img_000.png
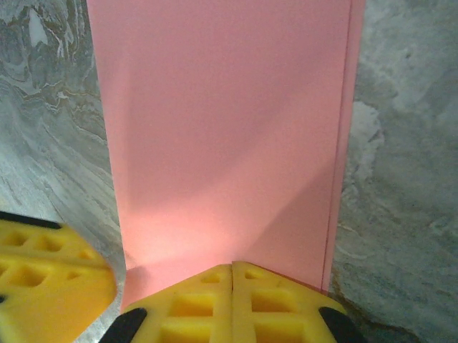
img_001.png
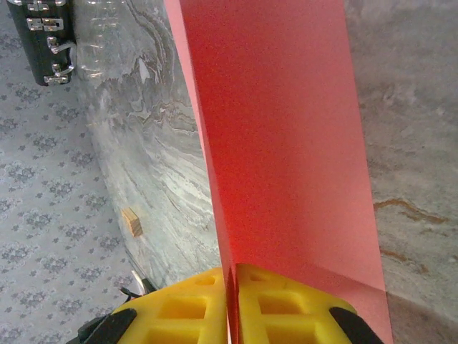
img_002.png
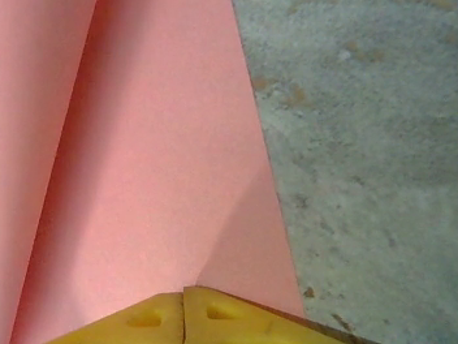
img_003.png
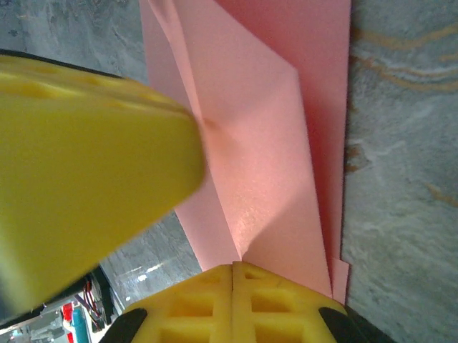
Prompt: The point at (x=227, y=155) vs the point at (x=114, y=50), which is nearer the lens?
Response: point at (x=227, y=155)

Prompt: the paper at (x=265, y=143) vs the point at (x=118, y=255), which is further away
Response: point at (x=118, y=255)

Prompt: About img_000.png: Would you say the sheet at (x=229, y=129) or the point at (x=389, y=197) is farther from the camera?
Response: sheet at (x=229, y=129)

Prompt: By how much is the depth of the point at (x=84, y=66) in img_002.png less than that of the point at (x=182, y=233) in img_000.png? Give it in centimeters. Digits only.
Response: 2.6

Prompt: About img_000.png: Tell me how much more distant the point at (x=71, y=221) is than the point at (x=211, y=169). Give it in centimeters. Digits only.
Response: 9.0

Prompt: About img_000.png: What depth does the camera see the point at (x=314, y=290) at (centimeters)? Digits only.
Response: 7.1

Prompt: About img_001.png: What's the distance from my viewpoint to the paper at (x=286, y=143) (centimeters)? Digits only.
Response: 9.5

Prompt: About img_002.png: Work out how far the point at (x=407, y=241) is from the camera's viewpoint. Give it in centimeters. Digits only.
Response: 6.7

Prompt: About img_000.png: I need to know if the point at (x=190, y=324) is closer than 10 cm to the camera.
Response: yes

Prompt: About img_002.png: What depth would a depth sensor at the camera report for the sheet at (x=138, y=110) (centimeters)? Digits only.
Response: 7.9

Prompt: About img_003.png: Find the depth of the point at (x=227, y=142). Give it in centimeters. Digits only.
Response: 8.6

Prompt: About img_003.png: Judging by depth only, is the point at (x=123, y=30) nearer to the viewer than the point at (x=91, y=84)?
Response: no

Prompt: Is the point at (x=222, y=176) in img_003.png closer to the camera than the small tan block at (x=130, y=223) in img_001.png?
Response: yes

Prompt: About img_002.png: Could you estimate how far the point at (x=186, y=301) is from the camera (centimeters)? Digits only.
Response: 8.7

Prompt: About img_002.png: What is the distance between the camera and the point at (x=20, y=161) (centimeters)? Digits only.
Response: 8.9

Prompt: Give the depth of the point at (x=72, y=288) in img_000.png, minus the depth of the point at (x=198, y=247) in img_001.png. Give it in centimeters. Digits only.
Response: -12.6

